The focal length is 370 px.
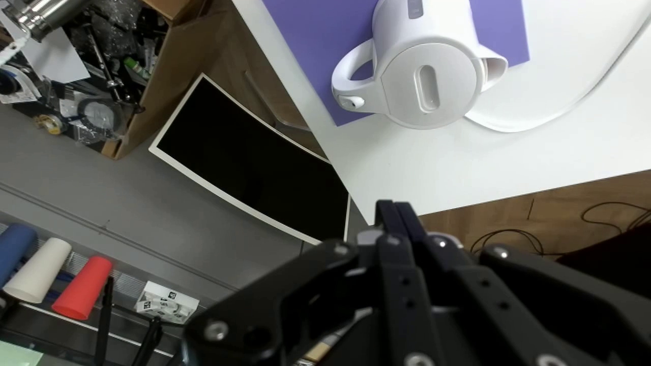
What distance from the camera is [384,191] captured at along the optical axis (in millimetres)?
790

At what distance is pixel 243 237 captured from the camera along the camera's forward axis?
129.4 cm

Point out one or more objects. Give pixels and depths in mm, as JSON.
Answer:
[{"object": "monitor", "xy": [249, 158], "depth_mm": 1305}, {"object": "small button", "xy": [352, 103], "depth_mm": 443}]

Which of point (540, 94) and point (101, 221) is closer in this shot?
point (540, 94)

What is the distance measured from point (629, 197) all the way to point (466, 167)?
1453 millimetres

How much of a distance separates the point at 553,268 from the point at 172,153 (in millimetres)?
1117

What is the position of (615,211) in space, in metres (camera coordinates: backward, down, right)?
(-1.746, 0.125, 1.346)

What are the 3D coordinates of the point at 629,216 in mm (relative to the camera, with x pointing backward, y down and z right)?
(-1757, 148, 1424)

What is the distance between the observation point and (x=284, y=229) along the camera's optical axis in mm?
1246

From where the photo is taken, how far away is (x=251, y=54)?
1390mm

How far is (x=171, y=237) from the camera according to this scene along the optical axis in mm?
1139

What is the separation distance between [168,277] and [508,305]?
1131 millimetres

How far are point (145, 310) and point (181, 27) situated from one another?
83.3 centimetres

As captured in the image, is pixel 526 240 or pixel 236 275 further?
pixel 526 240

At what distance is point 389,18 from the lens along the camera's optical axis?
450 mm

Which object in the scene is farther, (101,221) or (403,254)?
(101,221)

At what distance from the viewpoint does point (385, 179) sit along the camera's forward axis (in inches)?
30.15

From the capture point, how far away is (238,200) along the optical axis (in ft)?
3.896
